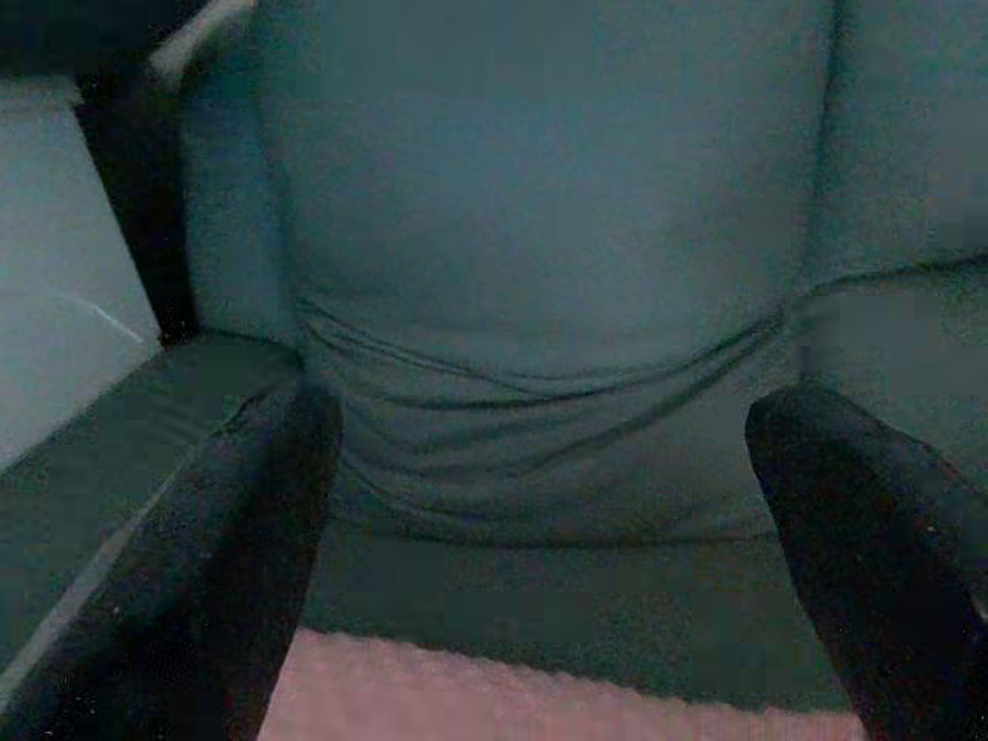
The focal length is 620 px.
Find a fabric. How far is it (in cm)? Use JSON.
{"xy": [547, 196], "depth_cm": 50.9}
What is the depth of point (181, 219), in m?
0.712
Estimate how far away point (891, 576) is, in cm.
6.7
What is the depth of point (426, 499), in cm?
57.6
